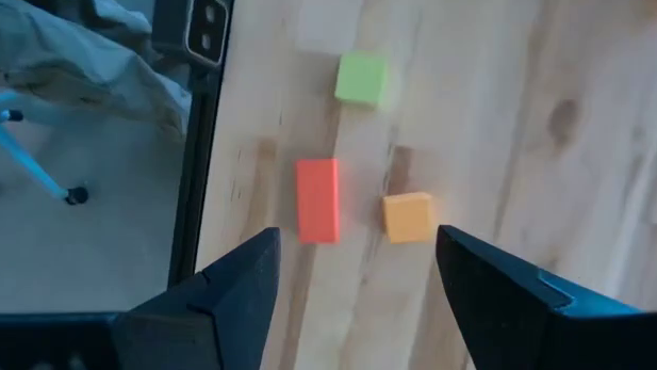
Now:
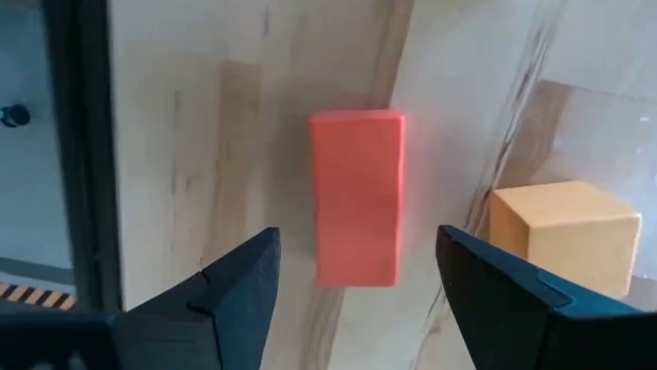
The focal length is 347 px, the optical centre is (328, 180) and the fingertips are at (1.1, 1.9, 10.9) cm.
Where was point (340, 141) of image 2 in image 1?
[308, 170]
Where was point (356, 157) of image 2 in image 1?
[315, 177]
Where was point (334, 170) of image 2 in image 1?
[306, 183]
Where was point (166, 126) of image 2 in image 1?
[232, 166]
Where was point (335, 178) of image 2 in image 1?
[307, 187]
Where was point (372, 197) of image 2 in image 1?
[323, 200]
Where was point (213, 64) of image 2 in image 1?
[255, 137]
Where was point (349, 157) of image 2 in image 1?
[313, 177]
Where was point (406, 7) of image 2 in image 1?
[337, 117]
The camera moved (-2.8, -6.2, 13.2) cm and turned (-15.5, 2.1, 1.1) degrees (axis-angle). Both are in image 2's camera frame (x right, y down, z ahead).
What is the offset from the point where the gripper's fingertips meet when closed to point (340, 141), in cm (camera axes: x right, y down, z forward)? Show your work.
Same point in image 1: (308, 170)
Lens distortion: small
Without the rotation = (308, 170) rotated by (15.5, -2.1, -1.1) degrees = (293, 73)
Disparity in y = 73 - 141 = -68 px
Pixels from centre = 73 - 180 = -107 px
Depth = (focal length · move down - pixels from centre · move ahead) / disparity = (347 · (-6.2) - (-107) · 13.2) / (-68) = (-2151.4 - (-1412.4)) / (-68) = -739 / (-68) = 10.9 cm
Right of the camera = (x - centre x) · depth / focal length = (340 - 328) · 10.9 / 347 = 0.4 cm
Down from the camera = (y - centre y) · depth / focal length = (141 - 180) · 10.9 / 347 = -1.2 cm
Offset = (right, down, depth) - fingertips = (0.4, -1.2, 10.9) - (1.1, 1.9, 10.9) = (-0.7, -3.1, 0.0) cm
Between the fingers? no
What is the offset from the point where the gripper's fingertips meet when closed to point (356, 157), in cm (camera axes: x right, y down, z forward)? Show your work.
Same point in image 1: (315, 177)
Lens distortion: small
Without the rotation = (315, 177) rotated by (15.5, -2.1, -1.1) degrees = (300, 81)
Disparity in y = 81 - 157 = -76 px
Pixels from centre = 81 - 180 = -99 px
Depth = (focal length · move down - pixels from centre · move ahead) / disparity = (347 · (-6.2) - (-99) · 13.2) / (-76) = (-2151.4 - (-1306.8)) / (-76) = -844.6 / (-76) = 11.1 cm
Right of the camera = (x - centre x) · depth / focal length = (356 - 328) · 11.1 / 347 = 0.9 cm
Down from the camera = (y - centre y) · depth / focal length = (157 - 180) · 11.1 / 347 = -0.7 cm
Offset = (right, down, depth) - fingertips = (0.9, -0.7, 11.1) - (1.1, 1.9, 10.9) = (-0.2, -2.6, 0.2) cm
Between the fingers? no
